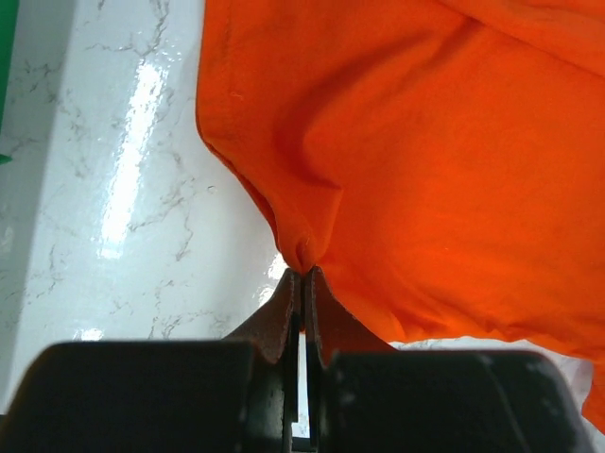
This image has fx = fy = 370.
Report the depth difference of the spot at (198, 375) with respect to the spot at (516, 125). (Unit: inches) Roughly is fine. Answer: -8 inches
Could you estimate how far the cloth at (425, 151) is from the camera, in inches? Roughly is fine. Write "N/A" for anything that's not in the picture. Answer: 9 inches
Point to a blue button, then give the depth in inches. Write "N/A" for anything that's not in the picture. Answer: N/A
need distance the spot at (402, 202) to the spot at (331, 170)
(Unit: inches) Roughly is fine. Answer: 2 inches
